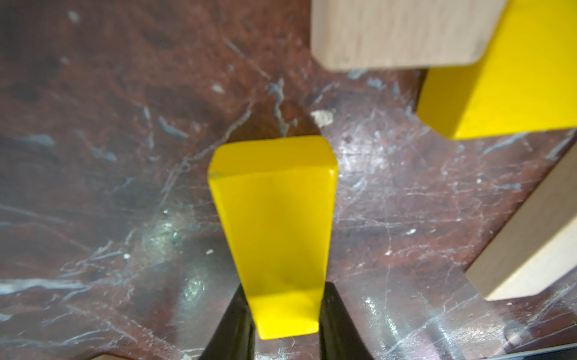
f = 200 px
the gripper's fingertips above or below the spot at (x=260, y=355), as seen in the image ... Above.
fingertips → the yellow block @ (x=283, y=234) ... 5 cm.
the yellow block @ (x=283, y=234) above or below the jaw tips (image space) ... Above.
